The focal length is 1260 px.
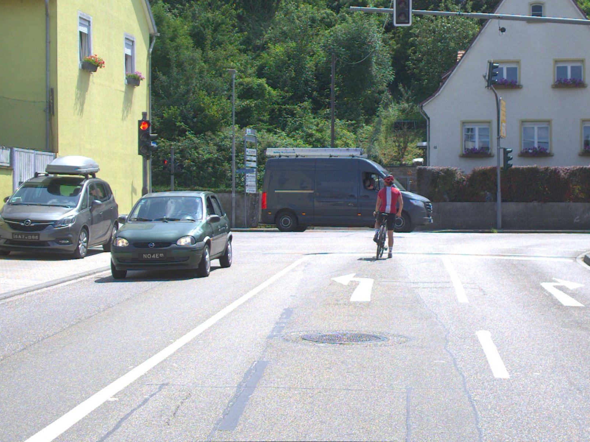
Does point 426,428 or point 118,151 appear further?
point 118,151

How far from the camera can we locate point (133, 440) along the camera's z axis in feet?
25.3

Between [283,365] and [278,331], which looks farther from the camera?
[278,331]

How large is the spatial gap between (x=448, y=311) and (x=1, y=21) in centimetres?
1925

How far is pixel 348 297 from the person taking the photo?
17069mm

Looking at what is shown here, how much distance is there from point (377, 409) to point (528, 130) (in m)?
47.6

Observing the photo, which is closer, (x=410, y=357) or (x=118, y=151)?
(x=410, y=357)

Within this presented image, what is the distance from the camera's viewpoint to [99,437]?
7.82 metres

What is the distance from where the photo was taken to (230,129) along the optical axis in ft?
190

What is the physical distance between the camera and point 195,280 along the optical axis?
66.2 ft

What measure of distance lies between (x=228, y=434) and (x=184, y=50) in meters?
57.6

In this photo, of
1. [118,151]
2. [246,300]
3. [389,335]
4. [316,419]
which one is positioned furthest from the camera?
[118,151]

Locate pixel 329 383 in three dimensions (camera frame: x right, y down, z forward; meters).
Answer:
(0.27, 1.26, 9.91)

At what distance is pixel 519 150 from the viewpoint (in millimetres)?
55231

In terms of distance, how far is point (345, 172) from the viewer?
43529mm

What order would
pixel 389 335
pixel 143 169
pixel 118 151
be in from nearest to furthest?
pixel 389 335
pixel 118 151
pixel 143 169

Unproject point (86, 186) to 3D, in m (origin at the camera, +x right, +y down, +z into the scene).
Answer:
(-4.41, -0.73, 26.77)

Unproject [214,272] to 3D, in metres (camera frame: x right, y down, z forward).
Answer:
(-1.32, 0.85, 20.86)

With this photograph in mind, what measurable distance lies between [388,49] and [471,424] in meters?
68.2

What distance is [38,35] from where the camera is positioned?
1221 inches

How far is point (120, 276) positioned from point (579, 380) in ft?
40.9

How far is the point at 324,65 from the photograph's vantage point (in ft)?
253

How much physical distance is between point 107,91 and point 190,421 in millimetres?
26105
